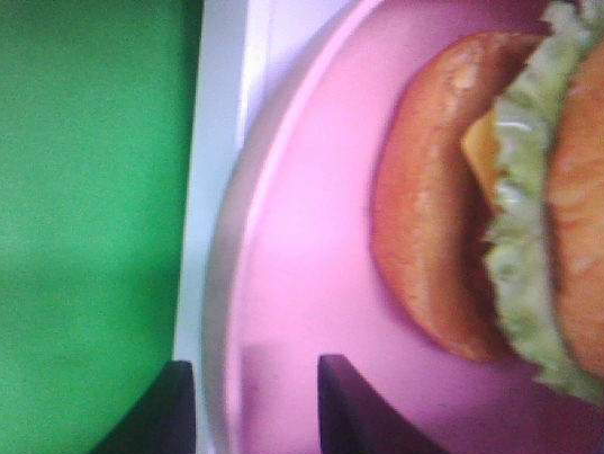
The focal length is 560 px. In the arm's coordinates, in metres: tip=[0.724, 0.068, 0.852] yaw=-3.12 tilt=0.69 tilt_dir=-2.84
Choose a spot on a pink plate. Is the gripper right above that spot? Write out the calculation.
Pink plate: pixel (297, 293)
Where the gripper would land: (77, 302)
Gap right in the image ≈ 0.051 m
Gap up in the image ≈ 0.006 m
Image right, in the arm's axes = (cos(yaw), sin(yaw)) = (cos(-3.12), sin(-3.12)) = (-1.000, -0.022)
Image up, in the arm's axes = (-sin(yaw), cos(yaw)) = (0.022, -1.000)
Move = gap right × image right + gap up × image up = 0.051 × (-1.000, -0.022) + 0.006 × (0.022, -1.000) = (-0.051, -0.007) m
Goal = tip + move = (0.724, 0.068) + (-0.051, -0.007) = (0.673, 0.061) m
Length of the move = √((-0.051)² + (-0.007)²) = 0.051 m
Lined up (within 0.02 m)? 0.051 ≥ 0.02, so no
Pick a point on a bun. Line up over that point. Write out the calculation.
Bun: pixel (429, 207)
Where the gripper would land: (77, 302)
Gap right in the image ≈ 0.084 m
Gap up in the image ≈ 0.033 m
Image right, in the arm's axes = (cos(yaw), sin(yaw)) = (cos(-3.12), sin(-3.12)) = (-1.000, -0.022)
Image up, in the arm's axes = (-sin(yaw), cos(yaw)) = (0.022, -1.000)
Move = gap right × image right + gap up × image up = 0.084 × (-1.000, -0.022) + 0.033 × (0.022, -1.000) = (-0.083, -0.035) m
Goal = tip + move = (0.724, 0.068) + (-0.083, -0.035) = (0.641, 0.033) m
Length of the move = √((-0.083)² + (-0.035)²) = 0.090 m
Lined up before moving (within 0.02 m)? 0.090 ≥ 0.02, so no
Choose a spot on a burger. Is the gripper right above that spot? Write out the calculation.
Burger: pixel (492, 194)
Where the gripper would land: (77, 302)
Gap right in the image ≈ 0.087 m
Gap up in the image ≈ 0.039 m
Image right, in the arm's axes = (cos(yaw), sin(yaw)) = (cos(-3.12), sin(-3.12)) = (-1.000, -0.022)
Image up, in the arm's axes = (-sin(yaw), cos(yaw)) = (0.022, -1.000)
Move = gap right × image right + gap up × image up = 0.087 × (-1.000, -0.022) + 0.039 × (0.022, -1.000) = (-0.086, -0.041) m
Goal = tip + move = (0.724, 0.068) + (-0.086, -0.041) = (0.638, 0.027) m
Length of the move = √((-0.086)² + (-0.041)²) = 0.095 m
Lined up (within 0.02 m)? 0.095 ≥ 0.02, so no
